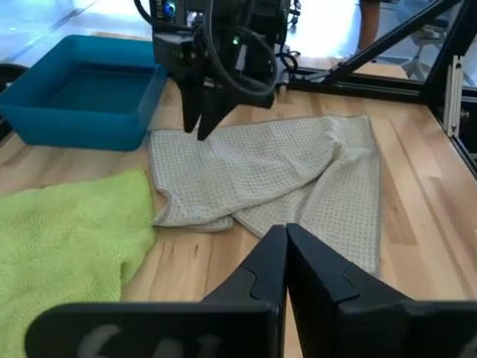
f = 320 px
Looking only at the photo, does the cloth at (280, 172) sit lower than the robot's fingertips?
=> No.
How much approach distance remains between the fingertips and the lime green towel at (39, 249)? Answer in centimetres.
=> The approach depth from the fingertips to the lime green towel at (39, 249) is about 20.0 cm.
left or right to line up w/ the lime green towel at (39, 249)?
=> To grasp the lime green towel at (39, 249), the jaws have to slide left.
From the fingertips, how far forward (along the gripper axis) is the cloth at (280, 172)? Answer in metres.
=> To be level with the cloth at (280, 172), the gripper must still advance 0.347 m.
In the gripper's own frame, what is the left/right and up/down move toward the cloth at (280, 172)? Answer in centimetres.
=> Aligning the claw with the cloth at (280, 172) in the gripper's own frame takes 2.8 cm to the right and 9.1 cm down.
